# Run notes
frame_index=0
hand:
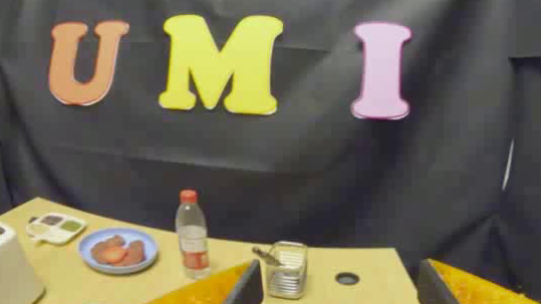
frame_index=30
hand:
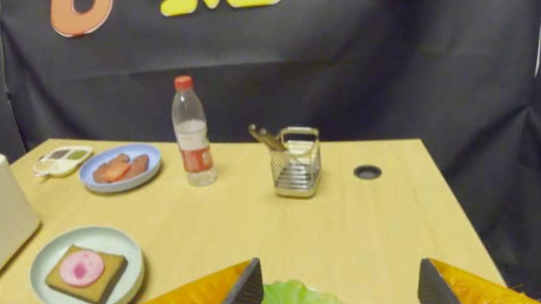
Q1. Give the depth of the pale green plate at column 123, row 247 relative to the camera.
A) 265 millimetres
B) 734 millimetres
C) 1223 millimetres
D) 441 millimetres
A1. D)

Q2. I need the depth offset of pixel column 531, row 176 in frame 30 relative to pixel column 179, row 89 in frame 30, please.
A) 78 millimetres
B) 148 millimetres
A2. B)

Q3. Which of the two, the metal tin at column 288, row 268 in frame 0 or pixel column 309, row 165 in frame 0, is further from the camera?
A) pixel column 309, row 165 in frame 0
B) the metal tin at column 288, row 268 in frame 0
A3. A)

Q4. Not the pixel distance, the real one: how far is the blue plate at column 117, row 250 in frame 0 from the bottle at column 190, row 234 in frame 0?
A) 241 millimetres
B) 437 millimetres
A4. A)

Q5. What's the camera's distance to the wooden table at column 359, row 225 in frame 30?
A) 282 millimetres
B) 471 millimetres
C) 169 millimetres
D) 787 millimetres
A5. B)

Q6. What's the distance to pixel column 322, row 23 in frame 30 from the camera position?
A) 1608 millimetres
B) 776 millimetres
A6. B)

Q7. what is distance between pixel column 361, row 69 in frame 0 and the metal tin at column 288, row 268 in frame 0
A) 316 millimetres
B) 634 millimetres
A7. B)

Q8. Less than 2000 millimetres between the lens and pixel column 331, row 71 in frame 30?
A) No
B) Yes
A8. B)

